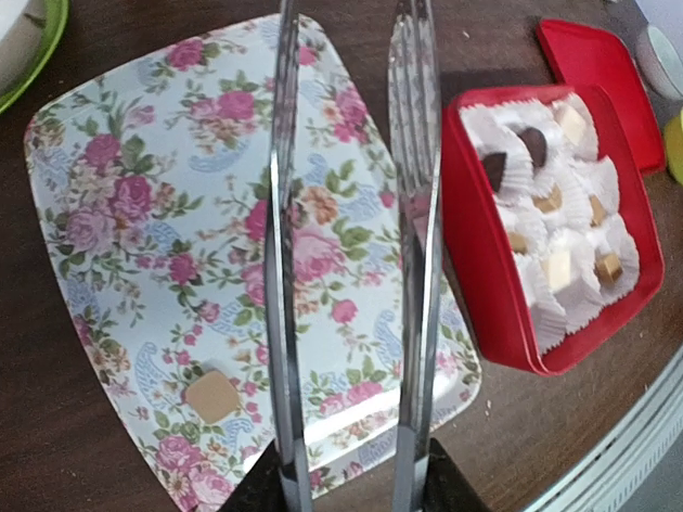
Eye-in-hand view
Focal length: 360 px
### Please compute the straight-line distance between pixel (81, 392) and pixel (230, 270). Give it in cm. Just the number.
13

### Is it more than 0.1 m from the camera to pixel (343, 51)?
Yes.

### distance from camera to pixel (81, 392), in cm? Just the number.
18

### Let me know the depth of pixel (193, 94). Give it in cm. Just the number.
21

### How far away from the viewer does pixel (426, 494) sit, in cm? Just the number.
7

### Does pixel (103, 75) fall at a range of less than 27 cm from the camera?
Yes.

